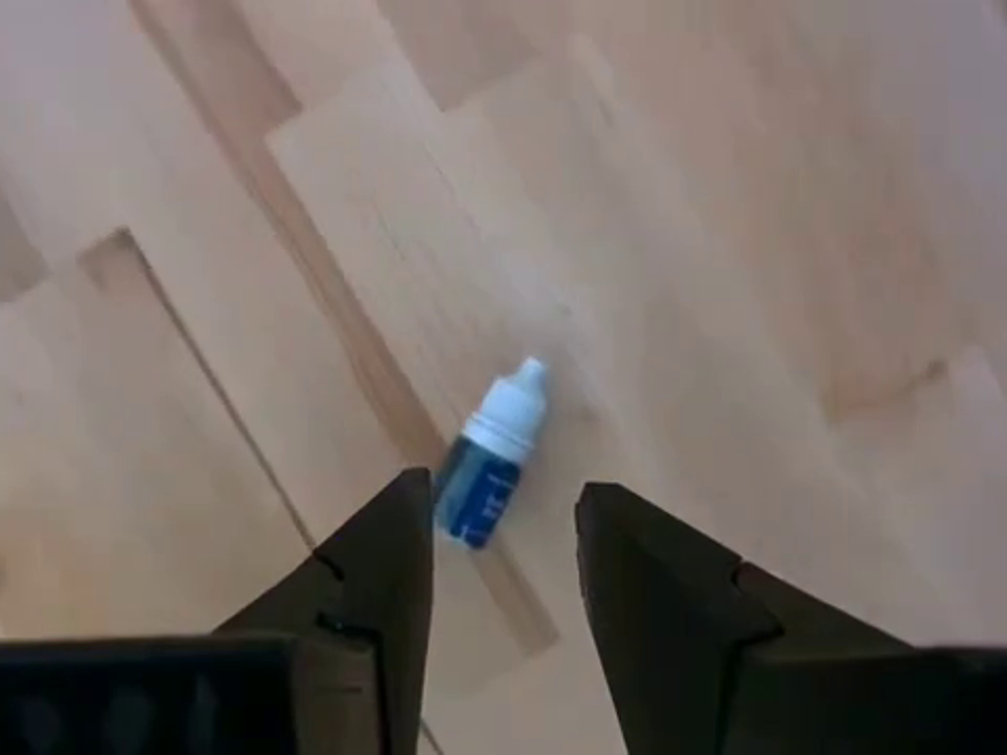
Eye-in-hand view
**Question:** Give me the range from the camera to the white cap. No need to be exact.
**Answer:** From where the picture was taken, the white cap is about 163 millimetres away.

**Question:** wondering how long the white cap is
No need to be exact.
**Answer:** Physically, the white cap is about 25 millimetres in length.

**Question:** Please work out how wide the white cap is. No need to be exact.
**Answer:** In reality, the white cap is 15 millimetres wide.

